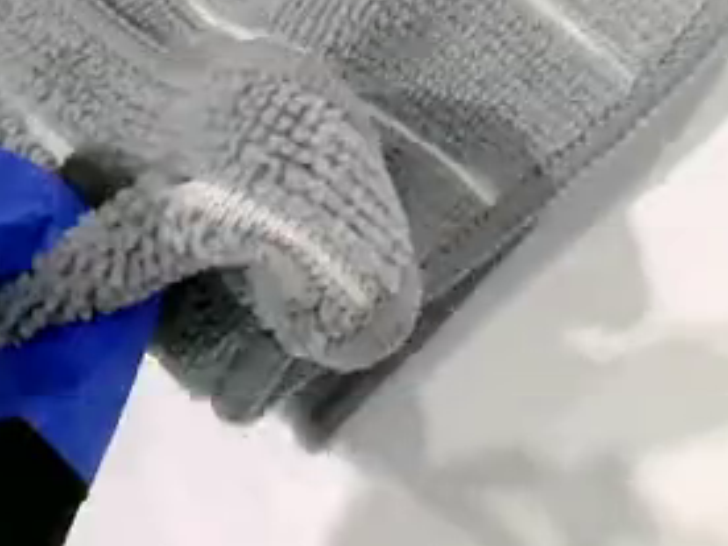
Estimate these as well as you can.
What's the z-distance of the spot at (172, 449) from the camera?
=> Approximately 24.2 cm.
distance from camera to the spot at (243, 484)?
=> Approximately 23.6 cm.
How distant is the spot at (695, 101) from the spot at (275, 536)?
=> Approximately 11.2 cm.
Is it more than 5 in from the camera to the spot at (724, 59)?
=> Yes.
